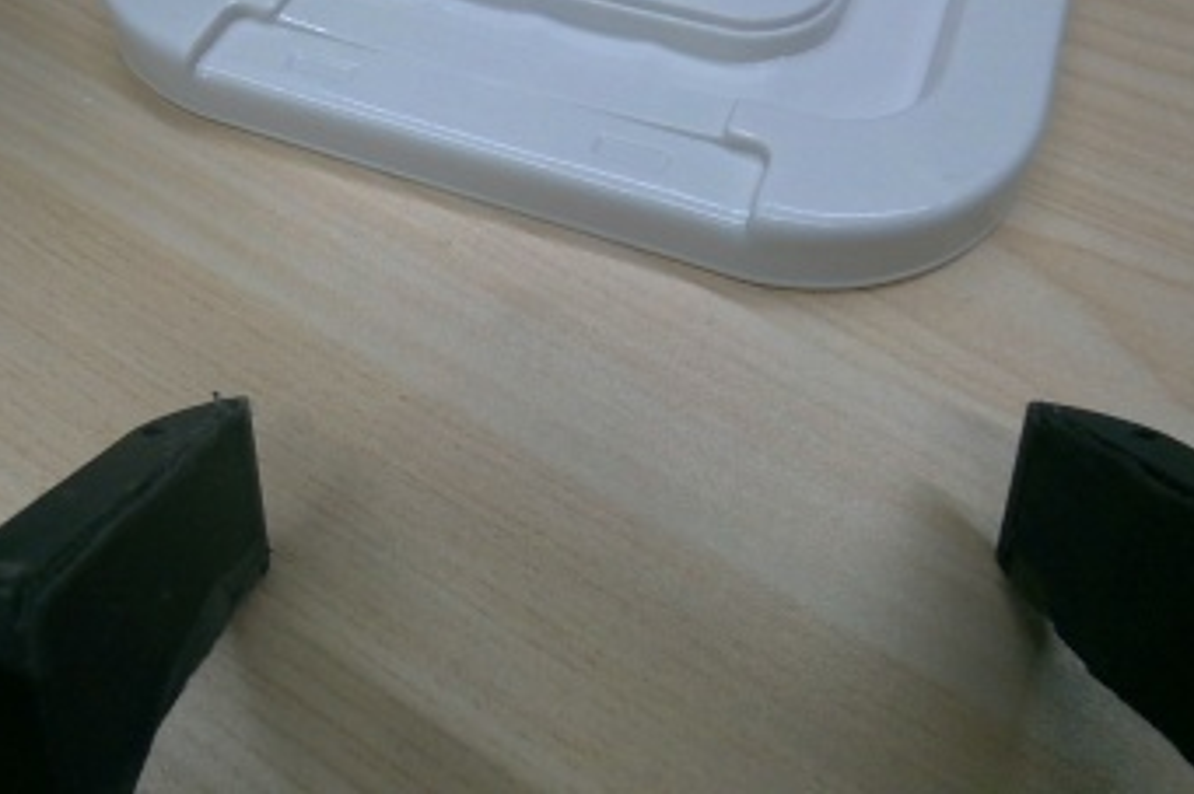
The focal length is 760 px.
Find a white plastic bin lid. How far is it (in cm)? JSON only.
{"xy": [761, 113], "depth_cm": 11.4}
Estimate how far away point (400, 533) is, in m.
0.098
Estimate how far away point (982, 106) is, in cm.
11.5
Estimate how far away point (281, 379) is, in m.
0.108
